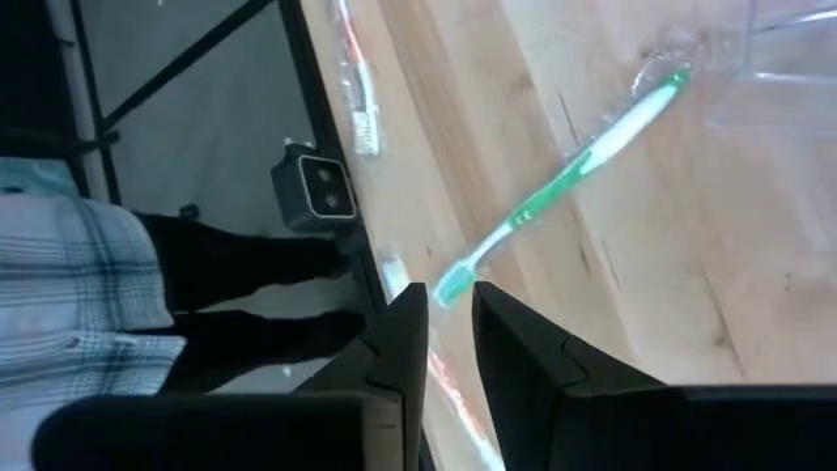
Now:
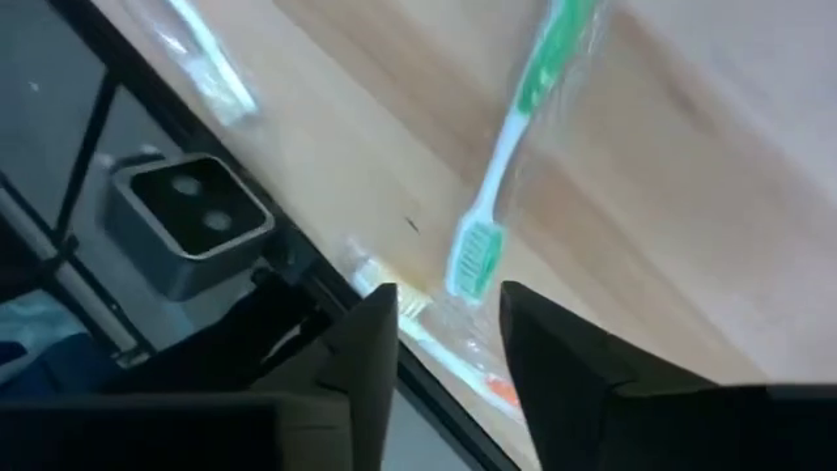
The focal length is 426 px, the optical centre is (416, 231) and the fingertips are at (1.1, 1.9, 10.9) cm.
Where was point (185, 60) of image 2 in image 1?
[353, 110]
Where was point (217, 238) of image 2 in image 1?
[328, 210]
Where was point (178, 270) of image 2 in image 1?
[301, 215]
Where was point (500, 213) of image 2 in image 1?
[477, 267]
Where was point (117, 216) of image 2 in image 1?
[286, 174]
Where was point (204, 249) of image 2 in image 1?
[322, 213]
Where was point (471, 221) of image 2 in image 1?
[461, 264]
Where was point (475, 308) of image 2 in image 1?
[441, 310]
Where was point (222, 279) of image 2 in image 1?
[319, 231]
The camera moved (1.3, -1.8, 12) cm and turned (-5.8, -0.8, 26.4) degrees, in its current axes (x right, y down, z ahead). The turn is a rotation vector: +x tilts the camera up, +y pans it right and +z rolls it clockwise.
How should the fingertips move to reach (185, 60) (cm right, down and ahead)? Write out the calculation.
Same point in image 1: (353, 110)
Lens distortion: small
Without the rotation = (353, 110) rotated by (5.8, 0.8, -26.4) degrees = (299, 105)
Shift in x = 299 - 185 = 114 px
Pixels from centre = 299 - 416 = -117 px
Depth = (focal length * move right - pixels from centre * move ahead) / shift = (426 * 1.3 - (-117) * 12) / 114 = (553.8 - (-1404)) / 114 = 1957.8 / 114 = 17.2 cm
Right of the camera = (x - centre x) * depth / focal length = (185 - 416) * 17.2 / 426 = -9.3 cm
Down from the camera = (y - centre y) * depth / focal length = (60 - 231) * 17.2 / 426 = -6.9 cm
From the fingertips = (right, down, depth) - fingertips = (-9.3, -6.9, 17.2) - (1.1, 1.9, 10.9) = (-10.4, -8.8, 6.3) cm
Would the fingertips close on that exact spot? no
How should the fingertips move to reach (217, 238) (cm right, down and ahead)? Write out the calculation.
Same point in image 1: (328, 210)
Lens distortion: small
Without the rotation = (328, 210) rotated by (5.8, 0.8, -26.4) degrees = (324, 208)
Shift in x = 324 - 217 = 107 px
Pixels from centre = 324 - 416 = -92 px
Depth = (focal length * move right - pixels from centre * move ahead) / shift = (426 * 1.3 - (-92) * 12) / 107 = (553.8 - (-1104)) / 107 = 1657.8 / 107 = 15.5 cm
Right of the camera = (x - centre x) * depth / focal length = (217 - 416) * 15.5 / 426 = -7.2 cm
Down from the camera = (y - centre y) * depth / focal length = (238 - 231) * 15.5 / 426 = 0.3 cm
From the fingertips = (right, down, depth) - fingertips = (-7.2, 0.3, 15.5) - (1.1, 1.9, 10.9) = (-8.3, -1.6, 4.6) cm
Would the fingertips close on that exact spot? no
